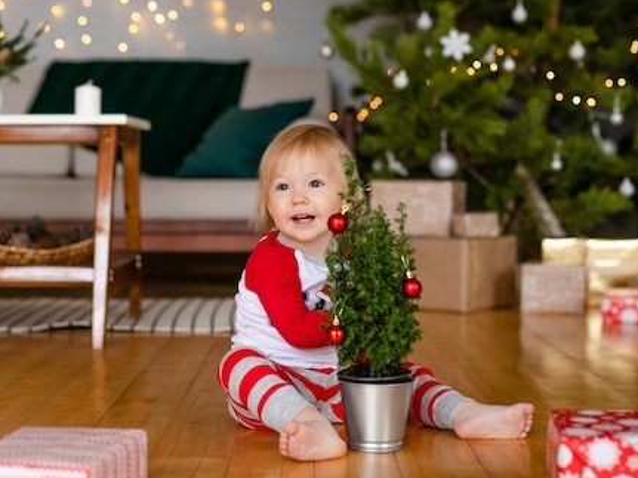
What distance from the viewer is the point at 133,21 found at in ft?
16.1

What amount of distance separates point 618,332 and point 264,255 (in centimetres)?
155

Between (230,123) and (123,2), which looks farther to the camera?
(123,2)

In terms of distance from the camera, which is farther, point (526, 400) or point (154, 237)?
point (154, 237)

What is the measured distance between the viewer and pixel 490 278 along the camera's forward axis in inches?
148

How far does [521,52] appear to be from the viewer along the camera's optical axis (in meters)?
4.02

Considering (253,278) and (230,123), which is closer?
(253,278)

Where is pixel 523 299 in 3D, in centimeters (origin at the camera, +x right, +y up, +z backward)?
(64, -19, -366)

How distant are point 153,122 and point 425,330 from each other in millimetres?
1698

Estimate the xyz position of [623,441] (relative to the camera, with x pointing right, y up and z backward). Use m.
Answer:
(0.36, -0.24, -1.38)

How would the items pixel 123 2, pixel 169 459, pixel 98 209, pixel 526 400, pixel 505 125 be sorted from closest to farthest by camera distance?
pixel 169 459, pixel 526 400, pixel 98 209, pixel 505 125, pixel 123 2

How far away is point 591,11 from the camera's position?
4.33 m

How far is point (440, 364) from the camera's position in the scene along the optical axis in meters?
2.53

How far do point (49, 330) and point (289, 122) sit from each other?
54.7 inches

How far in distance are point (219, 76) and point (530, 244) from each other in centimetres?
138

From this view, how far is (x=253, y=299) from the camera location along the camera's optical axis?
1.90 metres

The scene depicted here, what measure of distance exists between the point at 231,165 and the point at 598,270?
128 centimetres

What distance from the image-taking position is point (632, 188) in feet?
13.3

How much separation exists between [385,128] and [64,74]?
1.43m

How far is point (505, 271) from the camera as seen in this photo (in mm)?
3854

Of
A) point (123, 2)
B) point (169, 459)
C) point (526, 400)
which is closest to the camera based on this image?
point (169, 459)

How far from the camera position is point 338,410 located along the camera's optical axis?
74.3 inches

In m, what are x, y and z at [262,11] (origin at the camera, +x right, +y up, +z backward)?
(-0.24, 0.96, -4.95)
